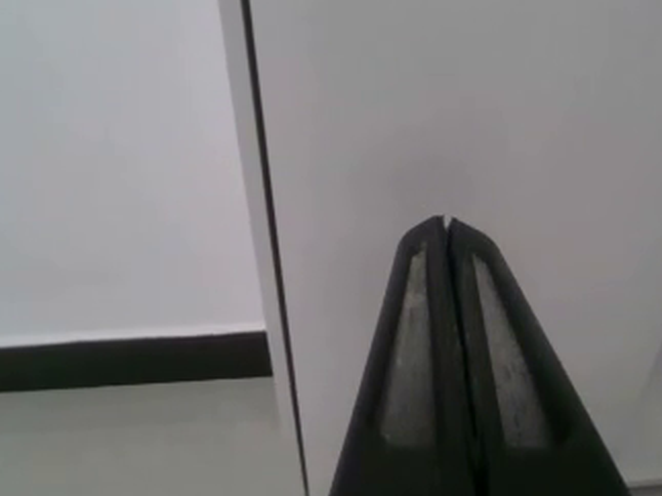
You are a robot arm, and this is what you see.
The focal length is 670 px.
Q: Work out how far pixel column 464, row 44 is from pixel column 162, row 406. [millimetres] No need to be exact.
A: approximately 691 mm
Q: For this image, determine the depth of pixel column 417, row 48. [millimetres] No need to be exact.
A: approximately 318 mm
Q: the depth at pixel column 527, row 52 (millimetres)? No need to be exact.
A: approximately 323 mm
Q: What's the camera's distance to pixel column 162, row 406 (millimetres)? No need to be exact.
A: approximately 873 mm
